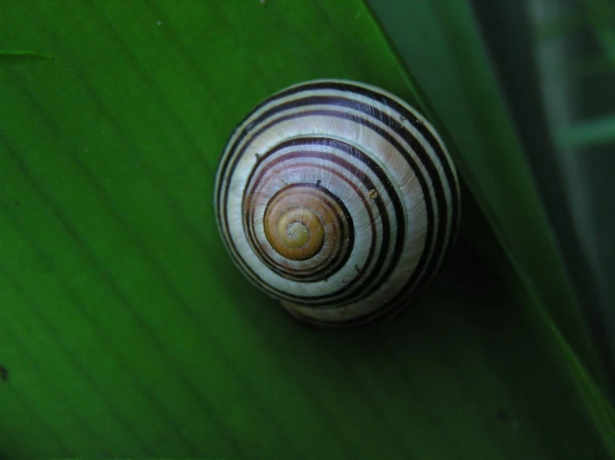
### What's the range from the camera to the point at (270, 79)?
6.8 cm

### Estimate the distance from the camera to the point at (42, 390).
7.0 cm

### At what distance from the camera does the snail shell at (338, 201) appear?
5.9 cm

